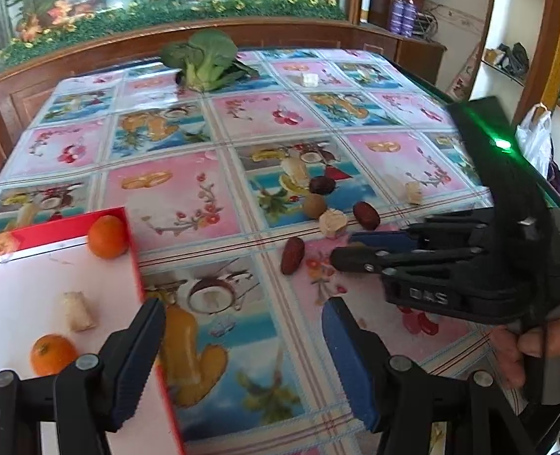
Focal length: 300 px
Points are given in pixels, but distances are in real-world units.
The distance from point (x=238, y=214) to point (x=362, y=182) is 13.7 centimetres.
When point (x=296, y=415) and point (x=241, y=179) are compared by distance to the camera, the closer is point (x=296, y=415).
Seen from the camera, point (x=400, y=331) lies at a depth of 19.9 centimetres.
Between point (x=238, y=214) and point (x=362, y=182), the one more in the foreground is point (x=238, y=214).
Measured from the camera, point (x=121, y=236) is 20.3 centimetres away.
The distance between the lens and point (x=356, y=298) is 21.6 centimetres.
